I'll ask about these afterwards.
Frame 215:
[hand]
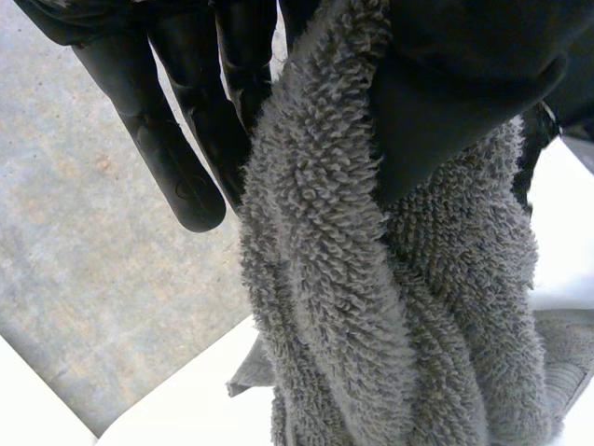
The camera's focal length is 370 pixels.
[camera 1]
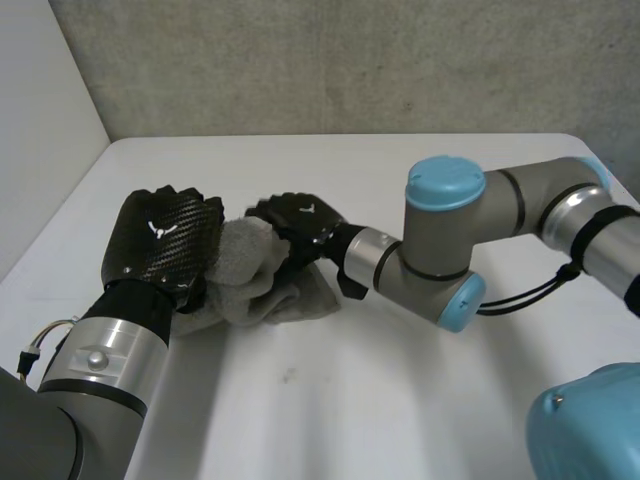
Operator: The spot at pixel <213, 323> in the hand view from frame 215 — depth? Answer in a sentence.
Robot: The spot at pixel <213, 323> in the hand view from frame 215 is at a depth of 0.748 m.
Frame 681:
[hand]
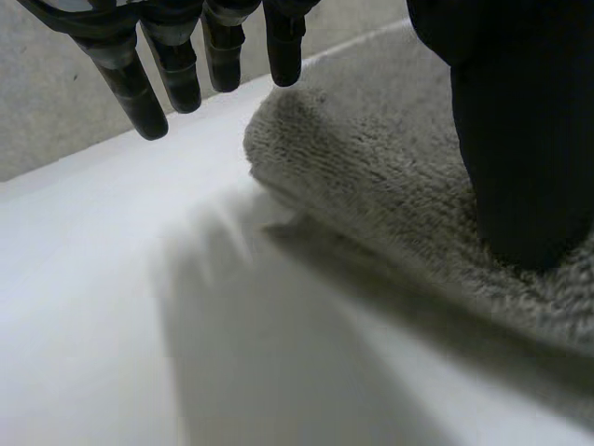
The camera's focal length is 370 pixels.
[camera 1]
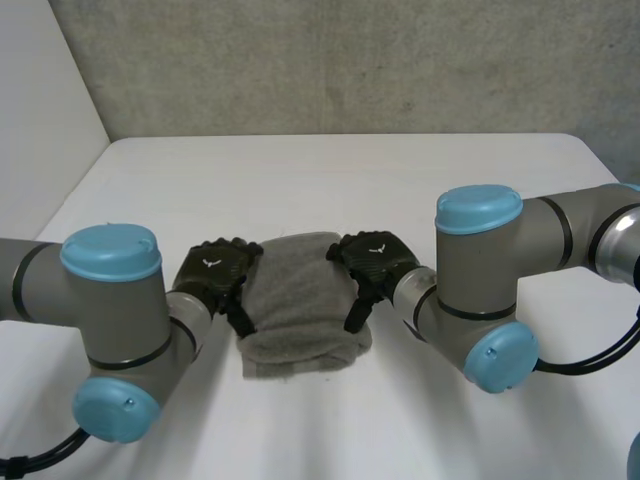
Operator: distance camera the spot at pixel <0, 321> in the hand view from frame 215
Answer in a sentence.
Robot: Measured from the camera, the spot at pixel <0, 321> in the hand view from frame 215 is 0.650 m away.
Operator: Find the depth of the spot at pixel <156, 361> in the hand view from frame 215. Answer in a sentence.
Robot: The depth of the spot at pixel <156, 361> in the hand view from frame 215 is 0.723 m.
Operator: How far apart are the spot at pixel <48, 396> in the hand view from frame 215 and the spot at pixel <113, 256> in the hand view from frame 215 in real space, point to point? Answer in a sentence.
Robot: The straight-line distance between the spot at pixel <48, 396> in the hand view from frame 215 and the spot at pixel <113, 256> in the hand view from frame 215 is 0.269 m.
